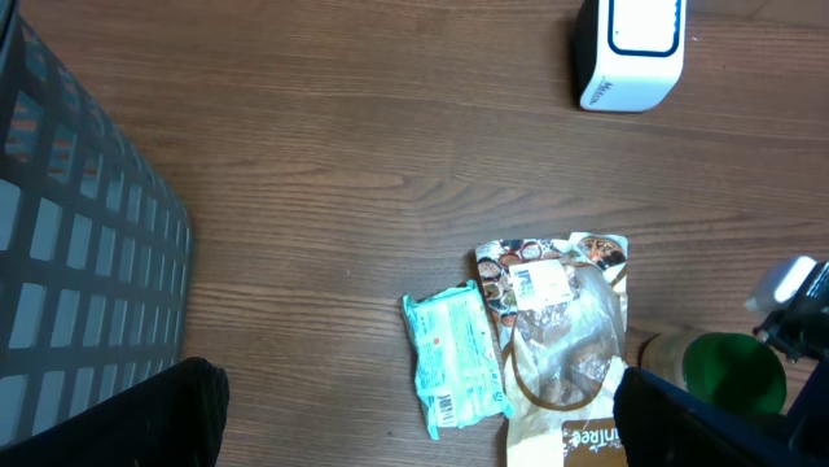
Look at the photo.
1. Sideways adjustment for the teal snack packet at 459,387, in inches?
1.4 in to the right, more or less.
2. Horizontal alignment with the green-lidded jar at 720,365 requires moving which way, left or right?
Easy: right.
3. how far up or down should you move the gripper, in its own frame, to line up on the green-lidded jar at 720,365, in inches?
Go 6.1 in down.
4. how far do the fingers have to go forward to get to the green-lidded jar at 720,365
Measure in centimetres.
Around 17.2 cm forward.
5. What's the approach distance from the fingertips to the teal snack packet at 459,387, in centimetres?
It's 19.6 cm.
